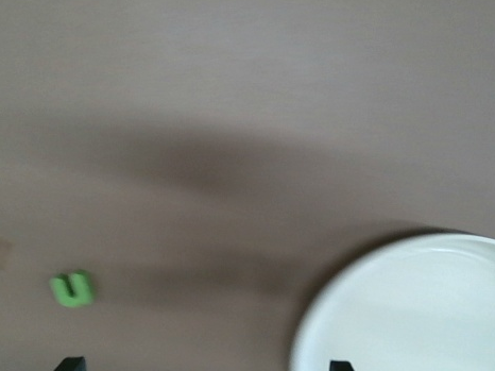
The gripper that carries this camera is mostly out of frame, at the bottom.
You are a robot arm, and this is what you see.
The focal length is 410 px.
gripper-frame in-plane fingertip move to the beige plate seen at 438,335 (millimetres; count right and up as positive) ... +161, -42
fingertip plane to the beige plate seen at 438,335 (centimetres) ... 13.5
